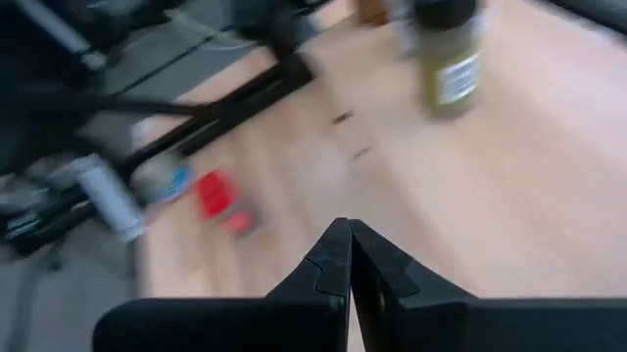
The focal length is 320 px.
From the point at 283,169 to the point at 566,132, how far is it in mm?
349

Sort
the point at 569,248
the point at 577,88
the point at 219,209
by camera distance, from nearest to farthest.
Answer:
the point at 569,248 → the point at 577,88 → the point at 219,209

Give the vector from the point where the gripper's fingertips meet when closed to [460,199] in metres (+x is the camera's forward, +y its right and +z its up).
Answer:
(0.107, 0.086, 0.003)

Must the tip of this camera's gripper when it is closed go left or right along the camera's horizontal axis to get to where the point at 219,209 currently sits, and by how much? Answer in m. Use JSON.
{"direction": "left", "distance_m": 0.131}

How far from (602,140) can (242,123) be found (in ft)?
1.623

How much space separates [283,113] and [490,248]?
1.371 feet

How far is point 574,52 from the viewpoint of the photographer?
0.792 ft

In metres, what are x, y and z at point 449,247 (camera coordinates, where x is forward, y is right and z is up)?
(0.203, 0.083, -0.045)

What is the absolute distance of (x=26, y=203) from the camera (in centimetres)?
63.0

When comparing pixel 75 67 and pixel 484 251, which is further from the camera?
pixel 75 67

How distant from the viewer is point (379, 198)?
0.402 meters

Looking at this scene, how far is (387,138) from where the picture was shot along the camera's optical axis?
264 millimetres

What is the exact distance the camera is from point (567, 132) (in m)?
0.213

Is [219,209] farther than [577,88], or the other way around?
[219,209]

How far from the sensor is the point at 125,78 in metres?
2.454

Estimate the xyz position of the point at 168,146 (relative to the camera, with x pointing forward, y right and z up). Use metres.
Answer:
(0.582, -0.280, 0.059)

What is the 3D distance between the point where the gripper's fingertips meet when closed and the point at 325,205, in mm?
316

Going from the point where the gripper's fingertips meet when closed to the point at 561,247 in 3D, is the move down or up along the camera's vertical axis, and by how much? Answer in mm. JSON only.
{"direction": "down", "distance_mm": 22}

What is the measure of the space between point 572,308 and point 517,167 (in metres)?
0.209

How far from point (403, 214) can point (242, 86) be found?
391mm

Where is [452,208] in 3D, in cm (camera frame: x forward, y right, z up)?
(21.5, 9.0, -2.1)

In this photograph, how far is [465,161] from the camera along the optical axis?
0.228 meters

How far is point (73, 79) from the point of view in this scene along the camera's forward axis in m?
2.351

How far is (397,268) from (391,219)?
1.058 ft

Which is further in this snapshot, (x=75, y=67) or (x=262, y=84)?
(x=75, y=67)

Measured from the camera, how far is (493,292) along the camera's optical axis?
0.182 meters

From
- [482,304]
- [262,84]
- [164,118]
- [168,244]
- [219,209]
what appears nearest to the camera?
[482,304]
